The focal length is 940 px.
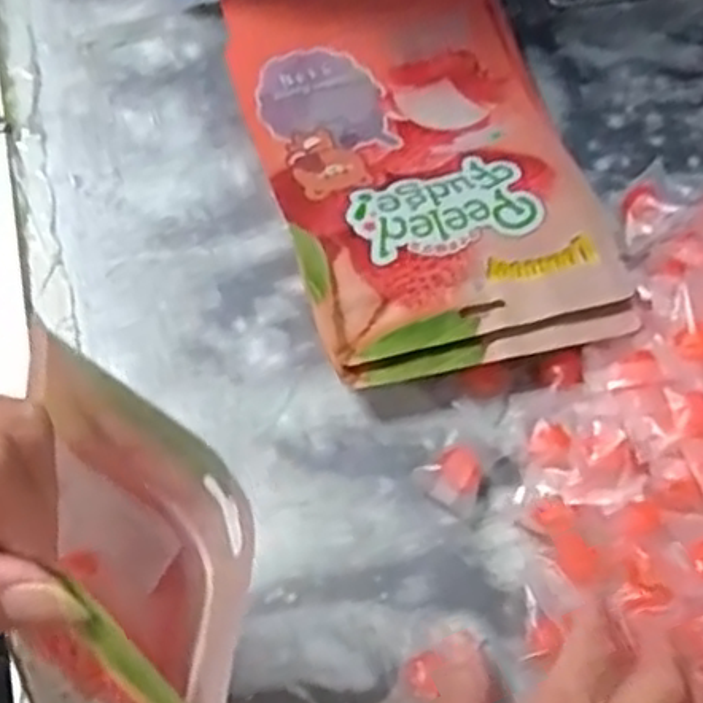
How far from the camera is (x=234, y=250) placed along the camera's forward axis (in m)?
0.52

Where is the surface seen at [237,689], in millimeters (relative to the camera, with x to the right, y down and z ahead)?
(-51, 154, 408)

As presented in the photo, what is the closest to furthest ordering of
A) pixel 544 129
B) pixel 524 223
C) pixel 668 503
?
pixel 668 503 < pixel 524 223 < pixel 544 129

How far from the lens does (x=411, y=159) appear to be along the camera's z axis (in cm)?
53.2

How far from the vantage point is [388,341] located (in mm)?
465

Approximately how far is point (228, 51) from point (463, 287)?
21.1cm

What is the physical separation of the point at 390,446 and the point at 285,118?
0.640 feet

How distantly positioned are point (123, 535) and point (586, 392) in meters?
0.26

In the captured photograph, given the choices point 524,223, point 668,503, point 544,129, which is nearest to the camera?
point 668,503

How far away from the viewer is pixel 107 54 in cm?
57.5

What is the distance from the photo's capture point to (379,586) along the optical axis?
44.0 centimetres

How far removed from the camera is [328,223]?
1.621ft

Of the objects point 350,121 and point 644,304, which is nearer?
point 644,304

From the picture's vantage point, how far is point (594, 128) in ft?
1.92

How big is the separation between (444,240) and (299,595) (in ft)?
0.63

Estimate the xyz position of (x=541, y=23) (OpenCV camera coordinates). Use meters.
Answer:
(0.111, -0.194, 0.614)

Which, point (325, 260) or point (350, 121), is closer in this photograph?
point (325, 260)

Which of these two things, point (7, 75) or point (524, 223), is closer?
point (524, 223)

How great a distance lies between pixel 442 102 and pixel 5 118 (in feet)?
0.82

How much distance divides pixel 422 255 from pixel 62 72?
249 mm

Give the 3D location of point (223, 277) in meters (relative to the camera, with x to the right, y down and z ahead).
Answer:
(-0.070, -0.039, 0.511)

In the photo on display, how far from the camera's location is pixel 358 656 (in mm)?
425

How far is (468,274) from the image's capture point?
1.591 feet
